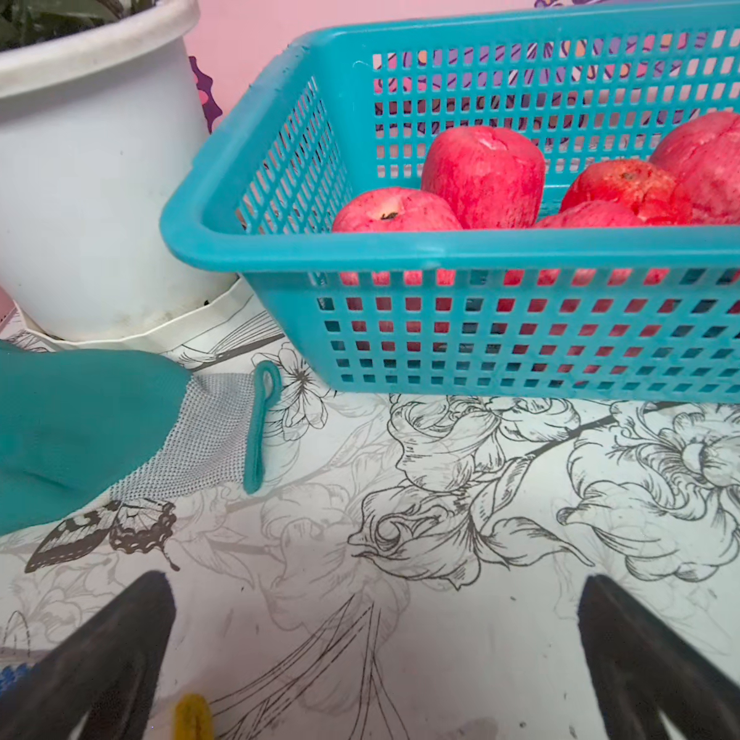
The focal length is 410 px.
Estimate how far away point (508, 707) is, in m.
0.132
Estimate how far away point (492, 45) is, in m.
0.279
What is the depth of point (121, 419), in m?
0.197
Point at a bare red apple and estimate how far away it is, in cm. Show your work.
Position in the image: (485, 165)
Edges: (422, 171), (543, 184)
Apparent size = sqrt((543 - 422)^2 + (184 - 171)^2) = 122 px
Physical size ≈ 6.8 cm
Depth = focal length * physical size / apparent size = 410 * 6.8 / 122 = 22.9 cm
